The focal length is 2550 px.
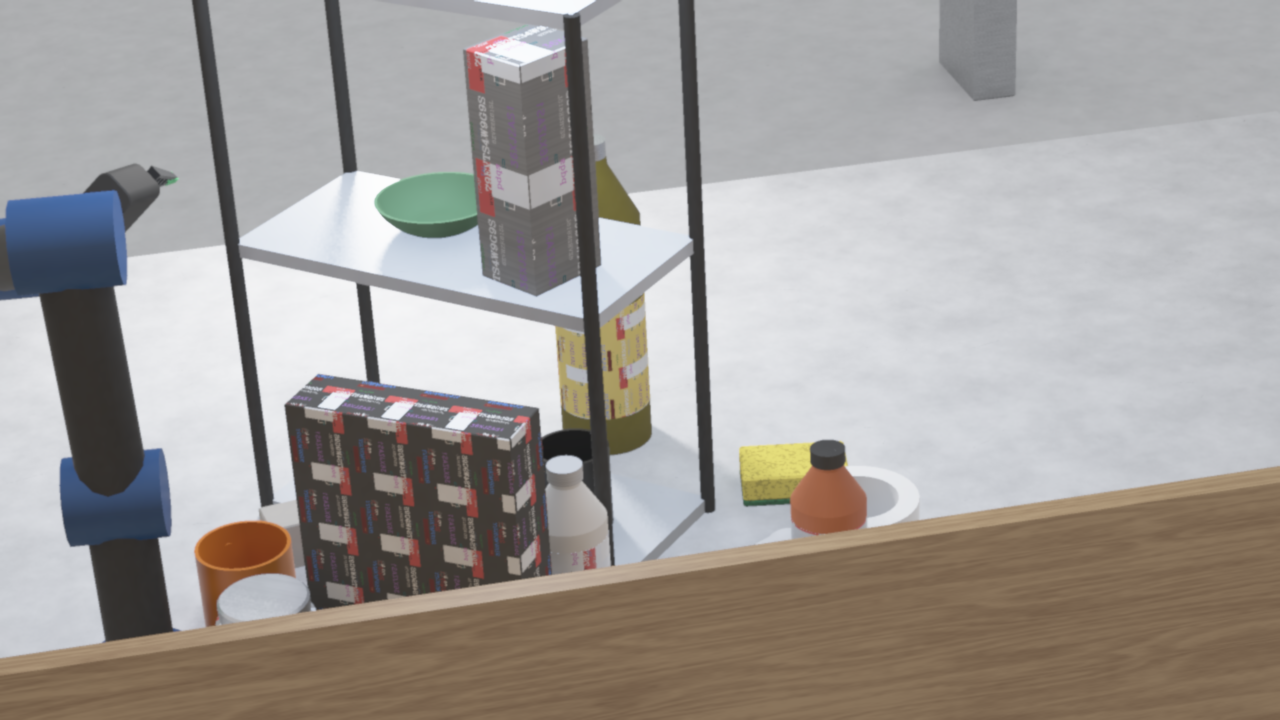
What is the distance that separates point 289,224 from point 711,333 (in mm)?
555

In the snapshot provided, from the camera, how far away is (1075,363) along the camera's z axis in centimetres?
258.7

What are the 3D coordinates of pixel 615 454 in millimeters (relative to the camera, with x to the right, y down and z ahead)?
(-24, 91, 2465)

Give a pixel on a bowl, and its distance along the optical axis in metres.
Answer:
[430,204], 2.313 metres

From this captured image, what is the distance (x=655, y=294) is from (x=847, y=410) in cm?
34.0

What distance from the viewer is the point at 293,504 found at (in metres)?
2.321

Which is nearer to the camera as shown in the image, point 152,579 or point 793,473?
point 152,579

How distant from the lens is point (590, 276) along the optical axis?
2077 mm

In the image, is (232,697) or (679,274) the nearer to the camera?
(232,697)

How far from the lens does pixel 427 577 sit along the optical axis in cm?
202.8

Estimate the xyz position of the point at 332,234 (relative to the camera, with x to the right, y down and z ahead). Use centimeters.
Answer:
(-27.5, -11.2, 228.1)

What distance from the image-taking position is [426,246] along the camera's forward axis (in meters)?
2.248

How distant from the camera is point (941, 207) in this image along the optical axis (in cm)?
294.6

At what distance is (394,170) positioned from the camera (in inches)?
191.22

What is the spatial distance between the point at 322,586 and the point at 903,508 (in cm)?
52.6

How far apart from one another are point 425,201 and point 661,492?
34.7 cm

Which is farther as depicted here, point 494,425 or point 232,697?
point 494,425

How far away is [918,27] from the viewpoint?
541.1cm
